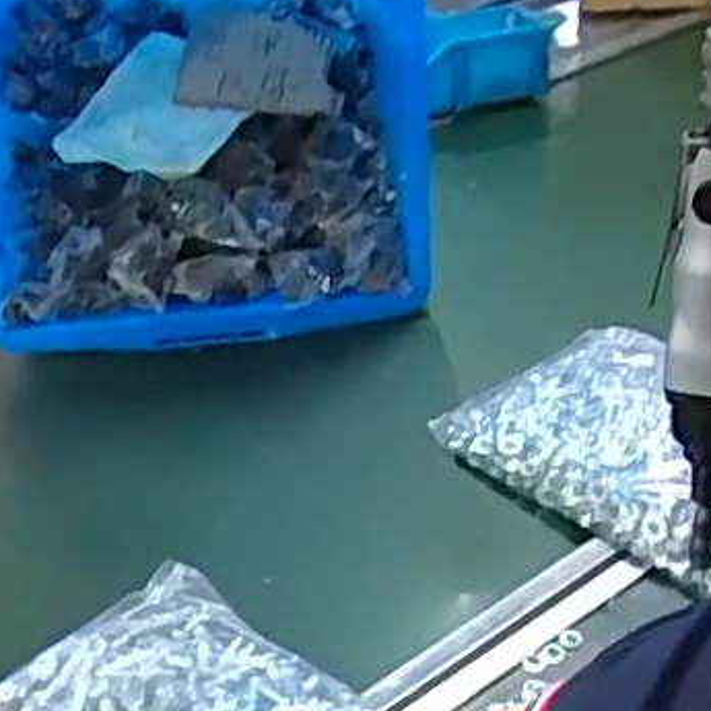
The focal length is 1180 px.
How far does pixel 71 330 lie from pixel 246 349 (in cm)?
14.7

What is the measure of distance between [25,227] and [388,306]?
313 mm

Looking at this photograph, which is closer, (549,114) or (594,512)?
(594,512)

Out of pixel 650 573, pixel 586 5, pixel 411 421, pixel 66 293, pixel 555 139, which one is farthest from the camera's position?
pixel 586 5

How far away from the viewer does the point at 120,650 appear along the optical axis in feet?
2.161

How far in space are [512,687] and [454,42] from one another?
3.123 feet

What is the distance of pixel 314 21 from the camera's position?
1.118 m

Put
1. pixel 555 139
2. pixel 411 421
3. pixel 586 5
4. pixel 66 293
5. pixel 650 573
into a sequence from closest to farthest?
pixel 650 573, pixel 66 293, pixel 411 421, pixel 555 139, pixel 586 5

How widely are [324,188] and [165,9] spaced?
26.1cm

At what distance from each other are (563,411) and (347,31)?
1.596ft

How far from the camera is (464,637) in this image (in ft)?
2.219

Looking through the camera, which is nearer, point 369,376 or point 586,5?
point 369,376

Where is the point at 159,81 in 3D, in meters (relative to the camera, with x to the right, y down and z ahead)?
(-0.174, -0.243, 1.058)

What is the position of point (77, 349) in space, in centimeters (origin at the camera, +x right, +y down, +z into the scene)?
(-23.6, -0.5, 99.5)

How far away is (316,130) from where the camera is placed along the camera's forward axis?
105.8 centimetres

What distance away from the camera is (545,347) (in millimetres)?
1572

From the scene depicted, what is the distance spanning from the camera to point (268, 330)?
99.8cm

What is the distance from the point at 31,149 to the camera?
1.043 metres

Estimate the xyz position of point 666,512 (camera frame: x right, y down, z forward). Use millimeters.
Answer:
(187, 94, 709)

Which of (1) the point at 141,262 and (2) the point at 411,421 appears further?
(2) the point at 411,421

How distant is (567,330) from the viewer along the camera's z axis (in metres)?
1.566

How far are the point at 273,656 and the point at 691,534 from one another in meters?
0.251

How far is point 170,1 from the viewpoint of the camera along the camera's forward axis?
114.1cm
